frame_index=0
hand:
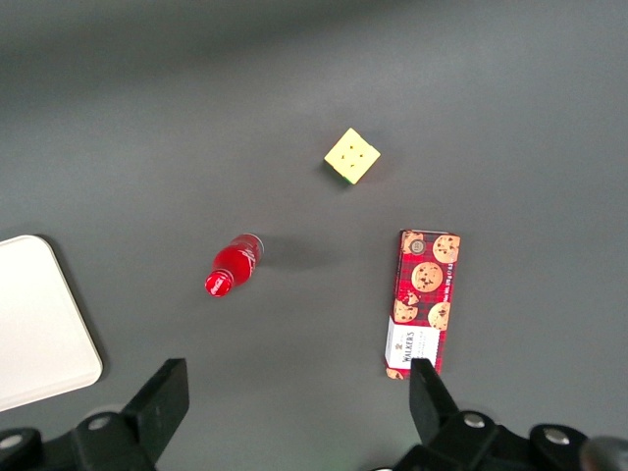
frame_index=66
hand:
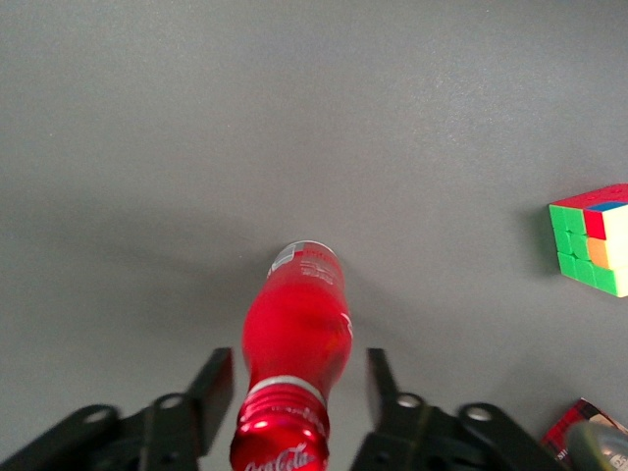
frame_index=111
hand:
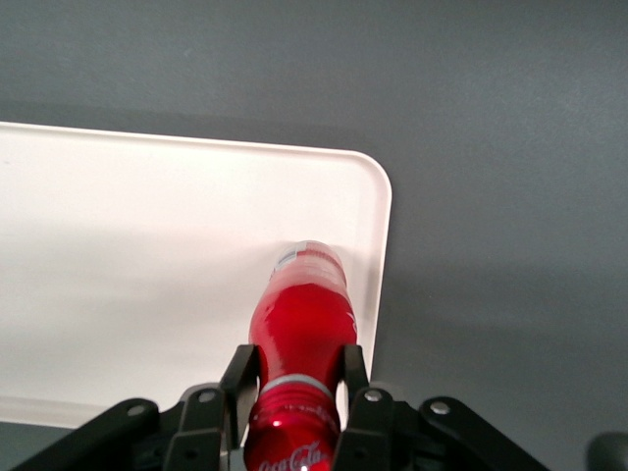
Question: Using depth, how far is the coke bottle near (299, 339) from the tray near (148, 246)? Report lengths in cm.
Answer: I get 22.8 cm.

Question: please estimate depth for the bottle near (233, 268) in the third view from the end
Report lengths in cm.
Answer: The bottle near (233, 268) in the third view from the end sits about 46.3 cm away.

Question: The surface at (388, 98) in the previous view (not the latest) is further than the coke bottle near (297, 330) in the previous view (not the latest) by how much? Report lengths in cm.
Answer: Something like 10.6 cm.

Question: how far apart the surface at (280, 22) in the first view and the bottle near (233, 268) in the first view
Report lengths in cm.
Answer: I'd say 36.5 cm.

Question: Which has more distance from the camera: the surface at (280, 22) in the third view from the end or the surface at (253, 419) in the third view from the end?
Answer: My answer is the surface at (253, 419) in the third view from the end.

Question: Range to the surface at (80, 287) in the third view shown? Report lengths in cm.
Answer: Approximately 33.3 cm.

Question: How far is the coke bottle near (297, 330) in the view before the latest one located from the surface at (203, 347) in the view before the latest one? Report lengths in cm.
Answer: My estimate is 16.8 cm.

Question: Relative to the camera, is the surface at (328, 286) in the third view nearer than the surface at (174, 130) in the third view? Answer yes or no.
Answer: yes

